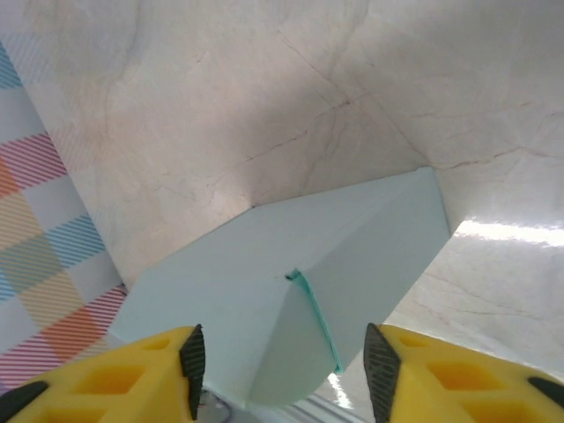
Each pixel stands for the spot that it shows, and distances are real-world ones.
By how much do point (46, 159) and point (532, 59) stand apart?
76.6 centimetres

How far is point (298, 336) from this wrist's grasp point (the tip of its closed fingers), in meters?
0.017

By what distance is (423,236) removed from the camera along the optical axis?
162mm

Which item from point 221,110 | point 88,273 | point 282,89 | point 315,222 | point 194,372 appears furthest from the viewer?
point 88,273

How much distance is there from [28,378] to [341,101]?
0.796m

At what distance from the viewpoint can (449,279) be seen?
0.191 m

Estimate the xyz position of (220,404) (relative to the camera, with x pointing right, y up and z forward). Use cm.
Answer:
(-9.3, -31.2, 55.8)

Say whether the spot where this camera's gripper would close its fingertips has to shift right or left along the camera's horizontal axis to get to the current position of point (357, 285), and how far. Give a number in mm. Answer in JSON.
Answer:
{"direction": "right", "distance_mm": 28}

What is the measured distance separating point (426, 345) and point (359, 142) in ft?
0.445

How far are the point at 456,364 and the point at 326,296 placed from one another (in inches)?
2.04

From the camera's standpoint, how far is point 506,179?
0.491 ft

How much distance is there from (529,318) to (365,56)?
0.499 feet

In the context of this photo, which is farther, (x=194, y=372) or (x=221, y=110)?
(x=221, y=110)

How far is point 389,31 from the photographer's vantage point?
156mm

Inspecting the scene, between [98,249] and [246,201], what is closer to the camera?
[246,201]

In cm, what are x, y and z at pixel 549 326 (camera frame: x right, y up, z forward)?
(13.0, -5.5, 16.5)

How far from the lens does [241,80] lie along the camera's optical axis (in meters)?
0.232

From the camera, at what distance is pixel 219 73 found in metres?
0.243

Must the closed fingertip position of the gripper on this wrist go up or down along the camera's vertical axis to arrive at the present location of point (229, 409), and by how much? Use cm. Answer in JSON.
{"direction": "down", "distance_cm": 27.5}

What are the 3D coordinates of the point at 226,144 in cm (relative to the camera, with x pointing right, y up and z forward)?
(-4.0, 5.4, 27.4)

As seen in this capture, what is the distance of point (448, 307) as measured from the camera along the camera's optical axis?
0.199 meters

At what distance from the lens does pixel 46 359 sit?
2.234ft

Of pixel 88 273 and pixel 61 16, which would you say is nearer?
pixel 61 16

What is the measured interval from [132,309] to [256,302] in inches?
4.43

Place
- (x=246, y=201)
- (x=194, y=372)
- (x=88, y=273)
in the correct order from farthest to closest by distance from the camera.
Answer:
(x=88, y=273) > (x=246, y=201) > (x=194, y=372)

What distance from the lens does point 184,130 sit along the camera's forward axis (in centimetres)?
30.6

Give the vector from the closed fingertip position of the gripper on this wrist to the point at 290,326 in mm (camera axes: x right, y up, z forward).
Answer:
(2, 0, 14)
